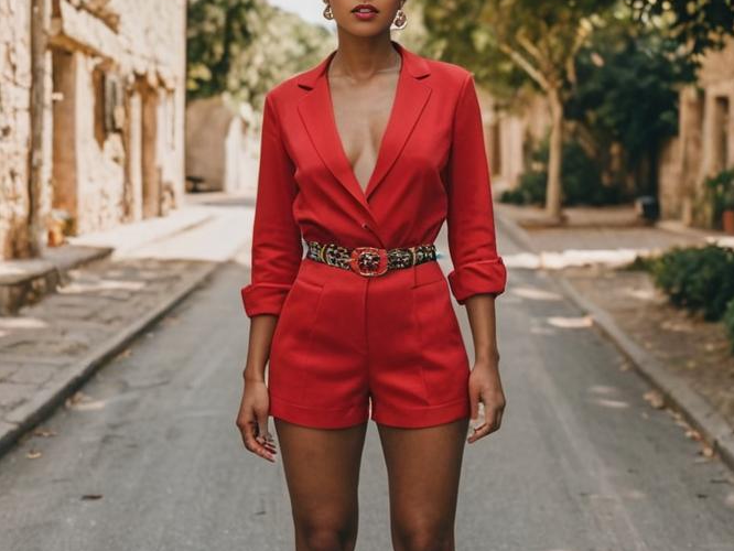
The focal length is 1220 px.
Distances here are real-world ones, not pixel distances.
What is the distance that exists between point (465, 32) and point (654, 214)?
534cm

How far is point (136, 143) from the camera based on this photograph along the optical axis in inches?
851

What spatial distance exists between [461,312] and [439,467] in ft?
27.2

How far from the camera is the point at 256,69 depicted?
3820 cm

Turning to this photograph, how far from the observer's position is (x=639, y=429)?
6.83 m

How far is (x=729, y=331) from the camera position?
325 inches

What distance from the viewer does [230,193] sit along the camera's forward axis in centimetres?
3973

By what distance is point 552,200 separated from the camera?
23.5m

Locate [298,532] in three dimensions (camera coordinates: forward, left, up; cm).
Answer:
(284, 16, -60)

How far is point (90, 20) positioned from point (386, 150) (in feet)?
49.3

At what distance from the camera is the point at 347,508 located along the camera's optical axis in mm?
2782

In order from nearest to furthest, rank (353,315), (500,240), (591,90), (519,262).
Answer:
1. (353,315)
2. (519,262)
3. (500,240)
4. (591,90)

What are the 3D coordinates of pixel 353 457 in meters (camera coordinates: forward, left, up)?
(2.77, 0.03, -0.41)

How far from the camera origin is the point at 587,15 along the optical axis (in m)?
17.2

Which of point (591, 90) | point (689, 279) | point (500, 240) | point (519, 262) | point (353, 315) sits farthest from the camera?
point (591, 90)

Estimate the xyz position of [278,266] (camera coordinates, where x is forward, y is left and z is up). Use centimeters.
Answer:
(285, 21, 2)

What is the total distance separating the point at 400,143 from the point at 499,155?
158 feet

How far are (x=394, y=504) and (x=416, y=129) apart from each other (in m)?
0.84

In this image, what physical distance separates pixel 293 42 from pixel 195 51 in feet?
93.6

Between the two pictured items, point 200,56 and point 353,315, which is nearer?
point 353,315

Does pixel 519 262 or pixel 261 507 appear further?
pixel 519 262

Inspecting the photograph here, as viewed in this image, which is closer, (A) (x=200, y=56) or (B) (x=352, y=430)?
(B) (x=352, y=430)

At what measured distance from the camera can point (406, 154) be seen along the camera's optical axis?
2.66 m
